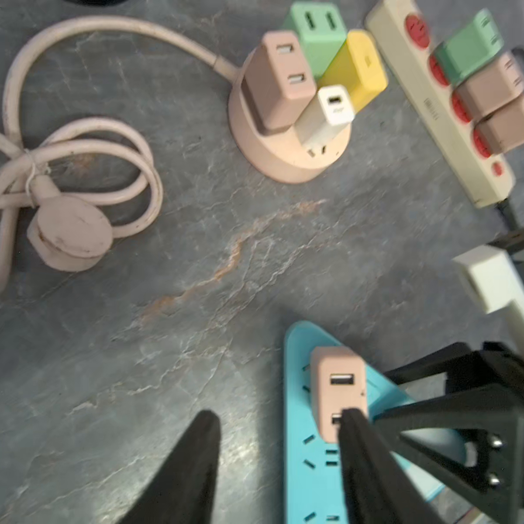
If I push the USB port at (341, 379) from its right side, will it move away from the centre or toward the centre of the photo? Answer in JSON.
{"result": "toward the centre"}

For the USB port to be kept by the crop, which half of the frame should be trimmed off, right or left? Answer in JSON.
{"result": "left"}

